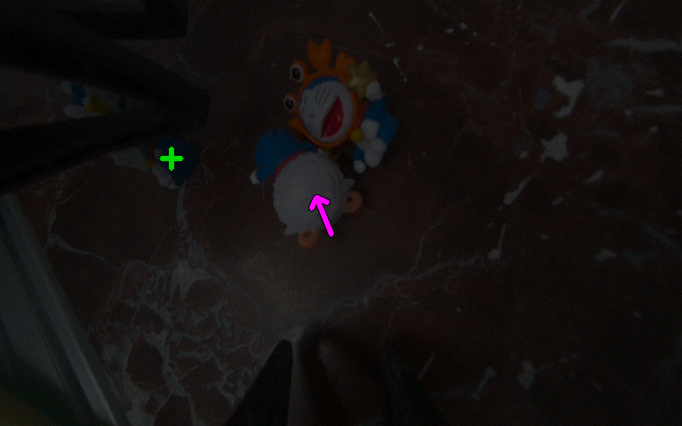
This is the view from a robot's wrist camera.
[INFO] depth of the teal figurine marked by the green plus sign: 12 centimeters
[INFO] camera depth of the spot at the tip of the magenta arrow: 9 centimeters
